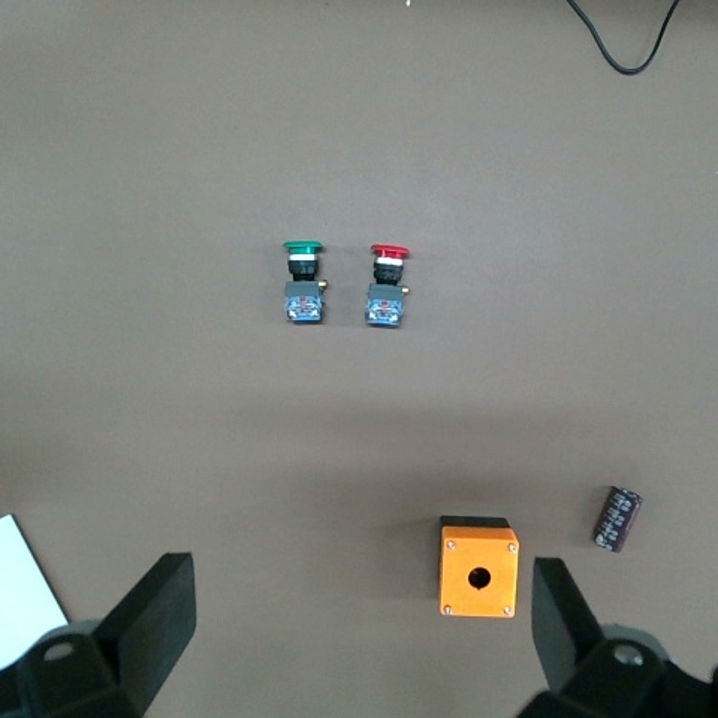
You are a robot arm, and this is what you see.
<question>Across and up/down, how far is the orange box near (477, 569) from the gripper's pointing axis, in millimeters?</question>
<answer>Go 83 millimetres right and 189 millimetres down.</answer>
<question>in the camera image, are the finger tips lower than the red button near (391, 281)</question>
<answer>Yep.</answer>
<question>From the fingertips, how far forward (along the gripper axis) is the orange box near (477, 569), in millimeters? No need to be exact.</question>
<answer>382 millimetres ahead.</answer>
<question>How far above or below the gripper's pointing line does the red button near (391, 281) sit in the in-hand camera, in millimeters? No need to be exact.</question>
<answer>That's 90 millimetres up, gripper frame.</answer>
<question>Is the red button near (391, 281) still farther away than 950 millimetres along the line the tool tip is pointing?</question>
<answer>Nope</answer>
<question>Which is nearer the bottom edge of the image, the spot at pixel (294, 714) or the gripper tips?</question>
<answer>The spot at pixel (294, 714) is nearer the bottom of the image than the gripper tips.</answer>
